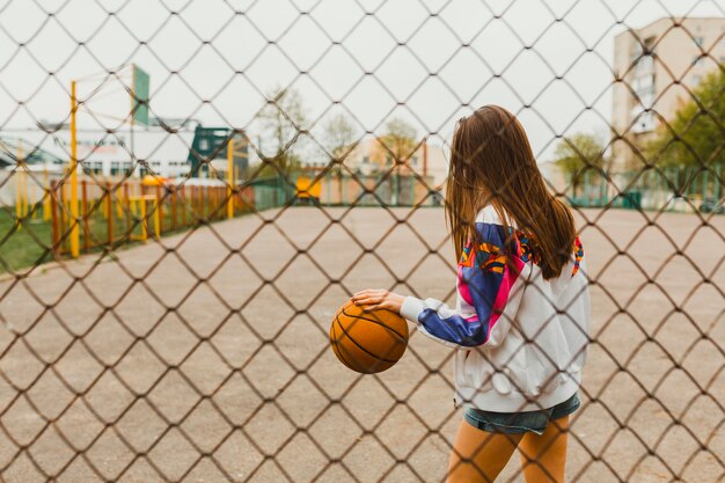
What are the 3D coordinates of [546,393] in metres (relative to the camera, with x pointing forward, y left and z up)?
(1.93, -0.49, -0.40)

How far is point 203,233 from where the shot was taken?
16.3 m

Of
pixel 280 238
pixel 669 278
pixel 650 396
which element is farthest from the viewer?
pixel 280 238

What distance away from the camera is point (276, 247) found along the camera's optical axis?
1226cm

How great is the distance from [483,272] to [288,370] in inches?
107

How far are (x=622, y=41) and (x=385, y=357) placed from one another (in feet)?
192

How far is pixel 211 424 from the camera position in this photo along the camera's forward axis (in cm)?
336

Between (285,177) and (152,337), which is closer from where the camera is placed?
(285,177)

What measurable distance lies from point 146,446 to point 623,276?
22.0 feet

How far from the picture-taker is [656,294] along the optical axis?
6969mm

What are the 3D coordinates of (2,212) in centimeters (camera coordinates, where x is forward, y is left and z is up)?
(2319, 1150, 93)

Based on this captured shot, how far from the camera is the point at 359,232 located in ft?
53.4

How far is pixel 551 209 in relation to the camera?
1945 mm

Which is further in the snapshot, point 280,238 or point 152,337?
point 280,238

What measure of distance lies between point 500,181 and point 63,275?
292 inches

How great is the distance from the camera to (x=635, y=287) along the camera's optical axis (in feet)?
25.0

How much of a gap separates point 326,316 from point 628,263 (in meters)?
5.80

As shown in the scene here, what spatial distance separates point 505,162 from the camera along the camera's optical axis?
74.7 inches

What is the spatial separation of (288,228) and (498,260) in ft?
52.7

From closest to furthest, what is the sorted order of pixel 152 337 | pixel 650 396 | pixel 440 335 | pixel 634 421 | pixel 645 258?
pixel 440 335 < pixel 650 396 < pixel 634 421 < pixel 152 337 < pixel 645 258

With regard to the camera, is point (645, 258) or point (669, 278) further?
point (645, 258)

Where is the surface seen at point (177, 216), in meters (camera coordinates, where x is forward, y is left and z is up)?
(18.02, 4.59, 0.63)

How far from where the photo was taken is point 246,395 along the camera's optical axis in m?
3.75
